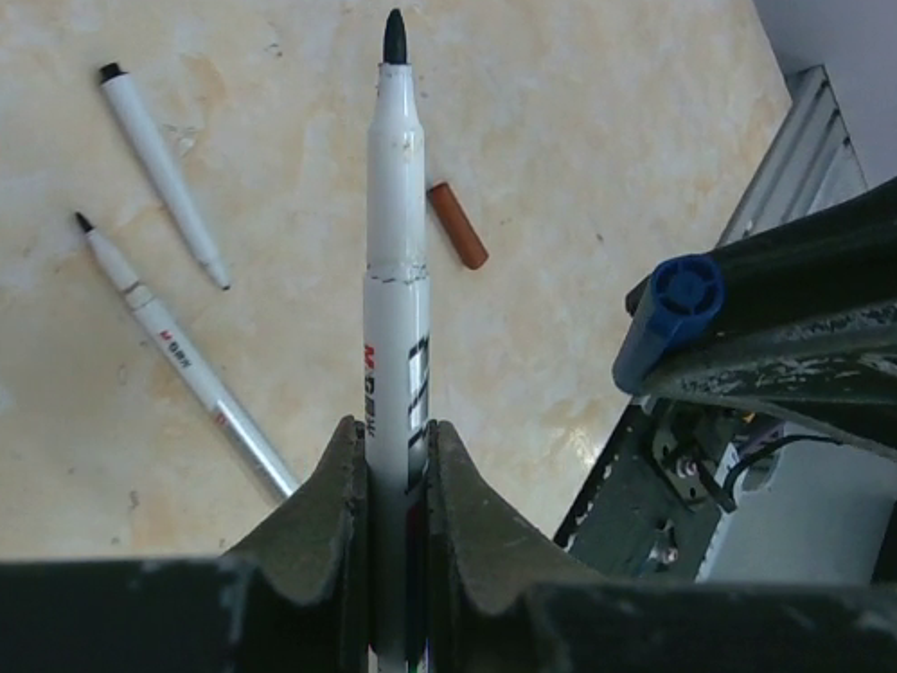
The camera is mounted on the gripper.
- will need to grip the blue cap @ column 683, row 297, how wide is it
Report lengths in cm.
= 1.1
- What's the z-distance of the blue cap @ column 683, row 297 from the camera in cm?
= 11.9
- Looking at this picture, how long is the blue cap @ column 683, row 297 in cm?
= 3.0
